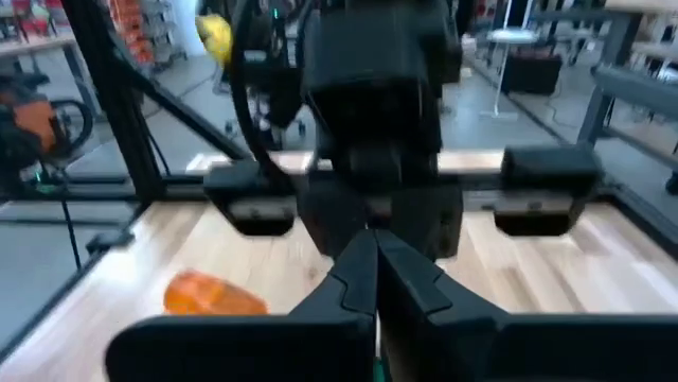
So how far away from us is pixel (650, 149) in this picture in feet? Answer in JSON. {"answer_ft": 4.8}
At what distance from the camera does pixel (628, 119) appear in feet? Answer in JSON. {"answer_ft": 5.5}
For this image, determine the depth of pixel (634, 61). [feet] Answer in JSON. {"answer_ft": 5.0}
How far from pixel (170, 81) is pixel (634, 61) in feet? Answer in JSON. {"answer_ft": 15.1}
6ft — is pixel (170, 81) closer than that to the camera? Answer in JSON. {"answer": false}
